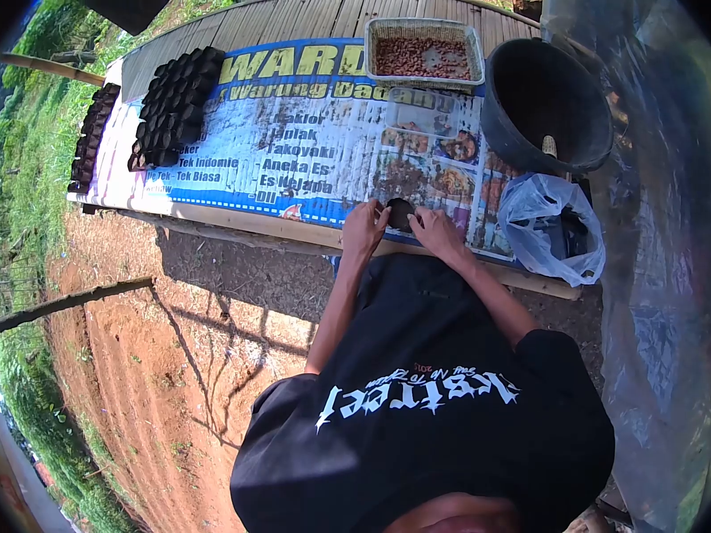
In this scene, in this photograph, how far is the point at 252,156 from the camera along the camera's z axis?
66.9 cm

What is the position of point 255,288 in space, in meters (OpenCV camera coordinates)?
(-0.579, 0.126, 1.508)

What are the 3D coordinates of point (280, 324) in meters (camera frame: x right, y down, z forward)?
(-0.432, 0.332, 1.511)

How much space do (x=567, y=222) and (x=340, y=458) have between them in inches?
25.37

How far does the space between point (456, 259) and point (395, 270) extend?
12.4 centimetres

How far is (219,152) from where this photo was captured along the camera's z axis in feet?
2.23

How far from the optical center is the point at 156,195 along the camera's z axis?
74.0 centimetres

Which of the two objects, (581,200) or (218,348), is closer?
(581,200)

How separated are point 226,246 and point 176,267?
0.46 meters

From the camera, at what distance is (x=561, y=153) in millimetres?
470

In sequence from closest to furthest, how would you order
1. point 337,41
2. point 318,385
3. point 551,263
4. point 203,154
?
point 318,385, point 551,263, point 337,41, point 203,154

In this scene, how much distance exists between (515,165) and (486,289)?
1.158 feet

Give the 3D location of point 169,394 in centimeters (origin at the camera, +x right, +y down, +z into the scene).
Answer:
(-154.4, 104.4, 169.2)

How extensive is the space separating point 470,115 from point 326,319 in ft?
1.92

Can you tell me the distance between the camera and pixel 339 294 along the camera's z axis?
48.2 centimetres

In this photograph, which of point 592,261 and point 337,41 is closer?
point 592,261

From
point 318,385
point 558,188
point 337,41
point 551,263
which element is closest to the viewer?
point 318,385

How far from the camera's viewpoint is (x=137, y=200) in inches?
29.70

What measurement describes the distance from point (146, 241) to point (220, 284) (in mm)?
787

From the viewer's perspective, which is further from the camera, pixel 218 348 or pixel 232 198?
pixel 218 348

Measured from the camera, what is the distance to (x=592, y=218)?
40.0 centimetres

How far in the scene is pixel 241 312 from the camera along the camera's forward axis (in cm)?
153.9

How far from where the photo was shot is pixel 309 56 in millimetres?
595
